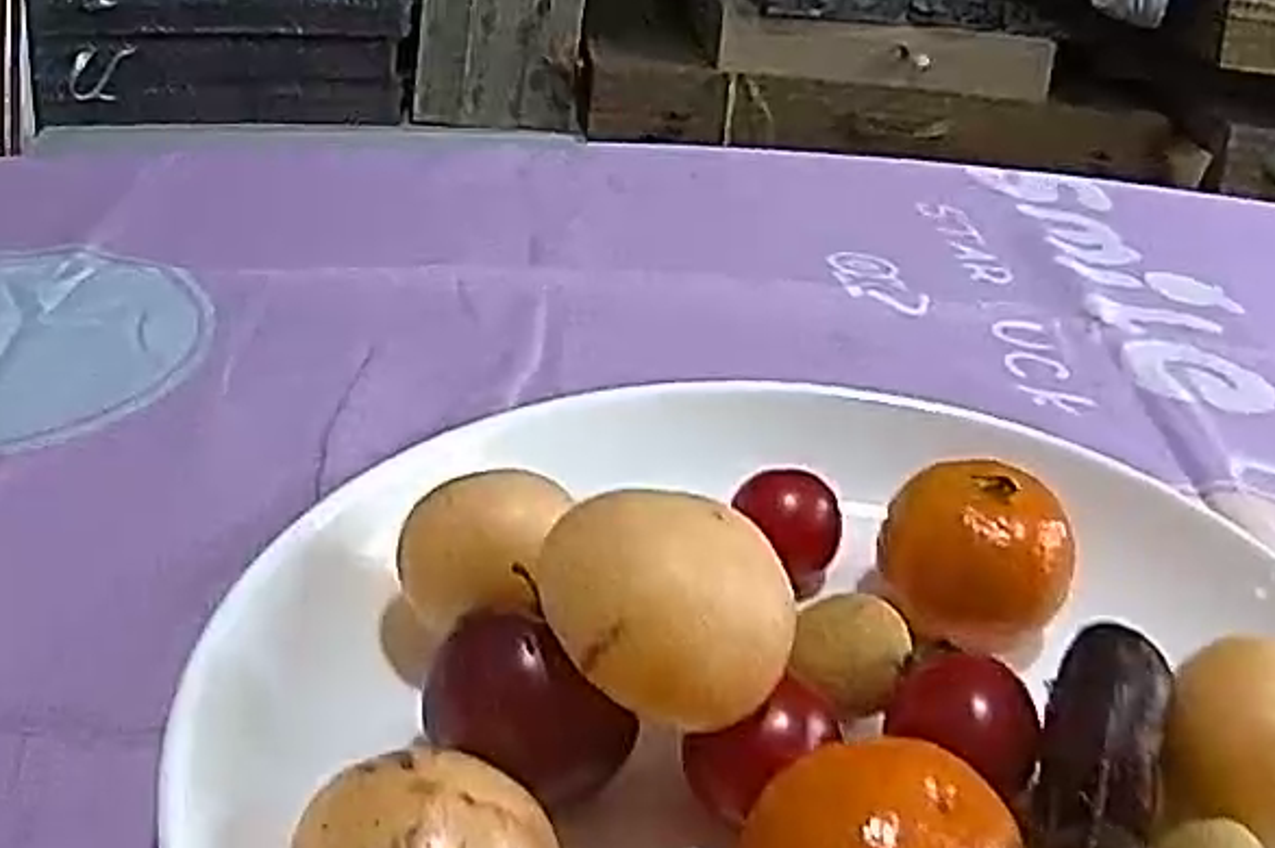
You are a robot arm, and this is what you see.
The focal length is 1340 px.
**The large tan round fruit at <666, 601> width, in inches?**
around 1.9 in

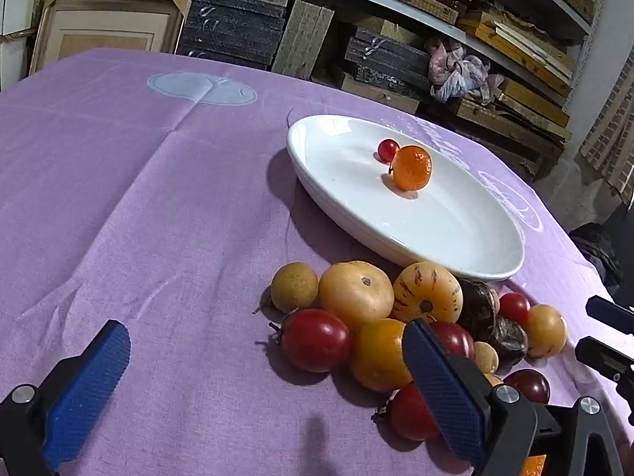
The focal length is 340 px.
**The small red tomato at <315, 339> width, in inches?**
around 1.4 in

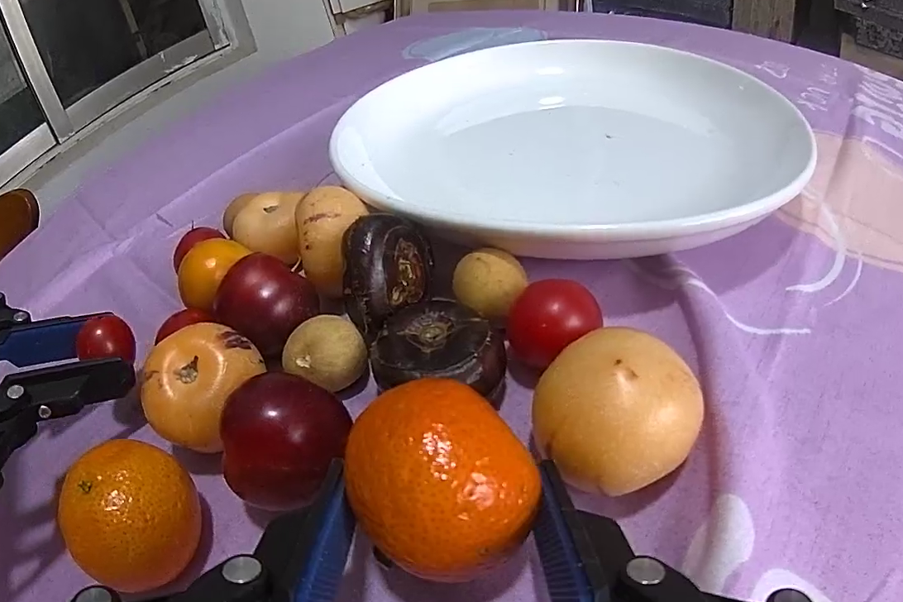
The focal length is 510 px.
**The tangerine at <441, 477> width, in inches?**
around 1.6 in

